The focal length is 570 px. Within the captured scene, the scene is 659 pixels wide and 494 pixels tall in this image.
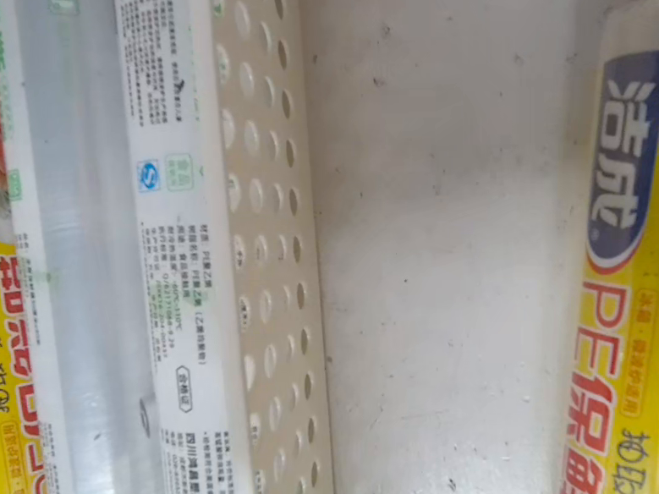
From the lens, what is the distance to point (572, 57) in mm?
188

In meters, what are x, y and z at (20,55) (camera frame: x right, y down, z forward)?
(-0.099, -0.056, 0.198)

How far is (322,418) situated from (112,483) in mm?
76

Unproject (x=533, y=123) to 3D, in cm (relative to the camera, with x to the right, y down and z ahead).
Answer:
(6.8, -3.7, 19.2)

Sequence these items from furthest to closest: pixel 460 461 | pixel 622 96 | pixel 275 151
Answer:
1. pixel 460 461
2. pixel 275 151
3. pixel 622 96

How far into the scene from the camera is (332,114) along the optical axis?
211 mm

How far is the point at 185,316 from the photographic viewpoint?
0.18 metres

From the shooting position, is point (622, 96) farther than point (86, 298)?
No

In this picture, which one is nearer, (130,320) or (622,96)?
(622,96)

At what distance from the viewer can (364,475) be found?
20.9cm

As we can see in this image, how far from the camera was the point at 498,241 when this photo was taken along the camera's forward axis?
0.20 metres

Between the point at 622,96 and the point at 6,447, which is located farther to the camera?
the point at 6,447

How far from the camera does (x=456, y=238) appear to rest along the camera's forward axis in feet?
0.65

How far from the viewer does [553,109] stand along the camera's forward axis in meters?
0.19

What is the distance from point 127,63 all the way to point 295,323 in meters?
0.09

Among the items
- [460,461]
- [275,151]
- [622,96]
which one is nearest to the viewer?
[622,96]

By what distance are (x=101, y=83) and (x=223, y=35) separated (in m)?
0.07

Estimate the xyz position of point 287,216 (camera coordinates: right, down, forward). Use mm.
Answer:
(-13, -8, 181)

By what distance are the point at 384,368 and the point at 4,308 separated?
145 millimetres

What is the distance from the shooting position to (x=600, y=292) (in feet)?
0.51

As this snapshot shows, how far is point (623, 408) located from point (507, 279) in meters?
0.06

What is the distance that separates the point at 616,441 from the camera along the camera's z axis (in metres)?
0.15

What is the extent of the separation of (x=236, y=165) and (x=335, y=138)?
0.07 m
